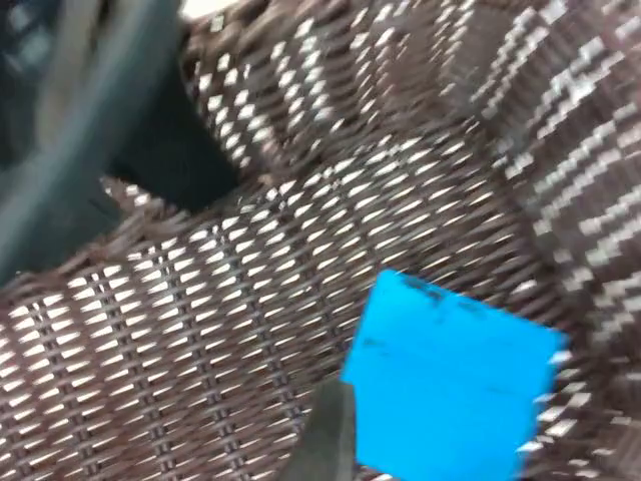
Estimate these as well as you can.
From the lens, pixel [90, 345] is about 299 mm away.
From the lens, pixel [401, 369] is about 174 mm away.
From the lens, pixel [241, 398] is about 288 mm away.
